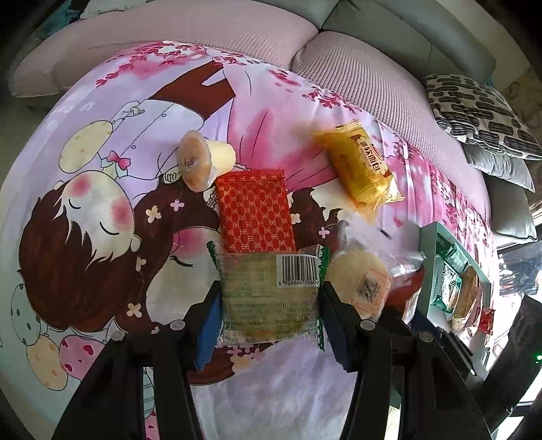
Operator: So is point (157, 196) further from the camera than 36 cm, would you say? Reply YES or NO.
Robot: NO.
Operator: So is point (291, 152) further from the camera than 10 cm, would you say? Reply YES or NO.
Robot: YES.
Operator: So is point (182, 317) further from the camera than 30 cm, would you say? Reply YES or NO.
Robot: NO.
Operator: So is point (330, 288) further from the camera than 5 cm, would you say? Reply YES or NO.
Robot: YES.
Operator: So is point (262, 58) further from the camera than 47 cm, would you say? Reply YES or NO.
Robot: NO.
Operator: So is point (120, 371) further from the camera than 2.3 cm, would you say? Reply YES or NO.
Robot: YES.
